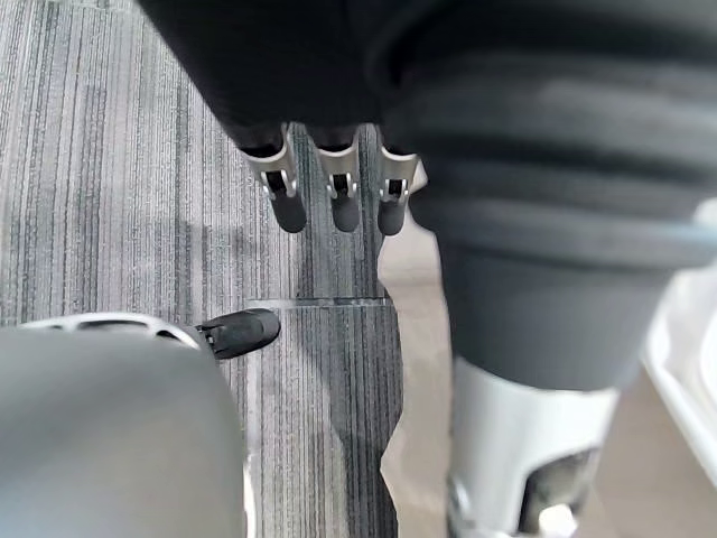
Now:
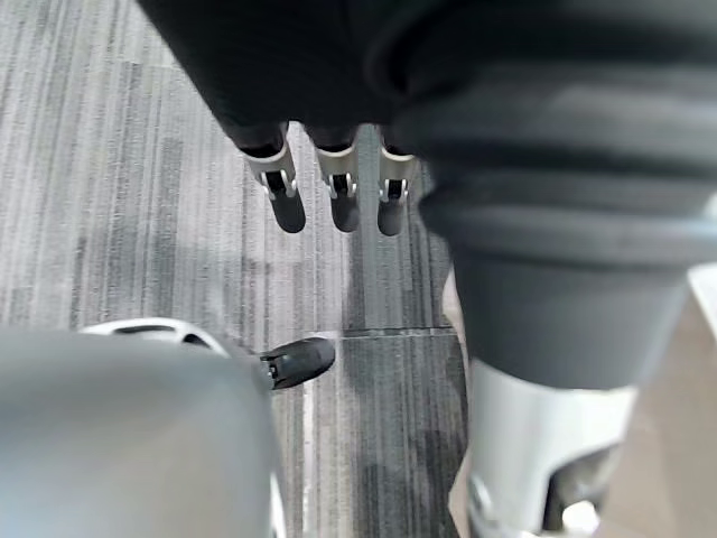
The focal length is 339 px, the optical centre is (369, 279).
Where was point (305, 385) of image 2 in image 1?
[248, 355]
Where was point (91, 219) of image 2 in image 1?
[4, 173]
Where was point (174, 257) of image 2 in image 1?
[98, 217]
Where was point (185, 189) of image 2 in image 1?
[110, 143]
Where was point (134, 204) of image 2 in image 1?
[53, 158]
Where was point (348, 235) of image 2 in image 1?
hidden
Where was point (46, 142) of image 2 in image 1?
out of view
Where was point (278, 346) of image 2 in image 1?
[218, 316]
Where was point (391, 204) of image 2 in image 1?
on the gripper
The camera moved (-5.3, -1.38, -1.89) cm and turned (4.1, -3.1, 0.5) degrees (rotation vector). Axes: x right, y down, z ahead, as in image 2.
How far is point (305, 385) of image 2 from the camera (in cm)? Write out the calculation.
Match in image 1: (248, 355)
Lens distortion: small
With the camera's turn undone = (248, 355) rotated by (-4.1, 3.1, -0.5) degrees = (267, 380)
Shift in x = 267 - 305 = -38 px
Pixels from centre = 267 - 369 = -102 px
Depth = (focal length · move right - pixels from centre · move ahead) / shift = (339 · (-5.3) - (-102) · (-1.89)) / (-38) = (-1796.7 - 192.78) / (-38) = -1989.48 / (-38) = 52.4 cm
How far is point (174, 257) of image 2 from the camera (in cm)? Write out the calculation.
Match in image 1: (98, 217)
Lens distortion: small
With the camera's turn undone = (98, 217) rotated by (-4.1, 3.1, -0.5) degrees = (129, 246)
Shift in x = 129 - 174 = -45 px
Pixels from centre = 129 - 369 = -240 px
Depth = (focal length · move right - pixels from centre · move ahead) / shift = (339 · (-5.3) - (-240) · (-1.89)) / (-45) = (-1796.7 - 453.6) / (-45) = -2250.3 / (-45) = 50.0 cm
